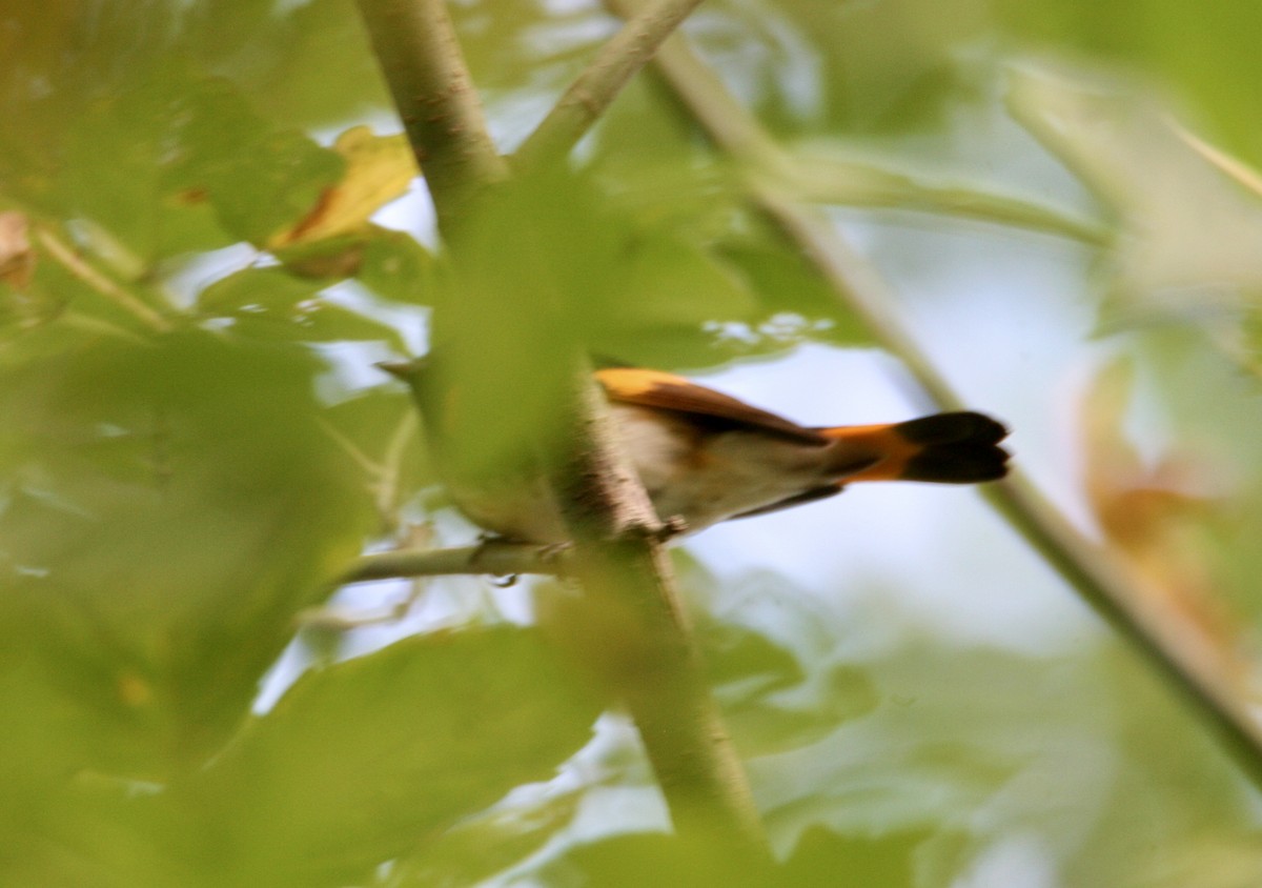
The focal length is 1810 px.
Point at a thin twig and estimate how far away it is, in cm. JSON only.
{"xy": [930, 199], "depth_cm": 32.4}
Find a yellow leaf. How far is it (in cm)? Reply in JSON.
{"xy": [354, 187], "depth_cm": 41.4}
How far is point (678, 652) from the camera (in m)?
0.309
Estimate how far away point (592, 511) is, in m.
0.369
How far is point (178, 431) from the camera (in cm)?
29.3
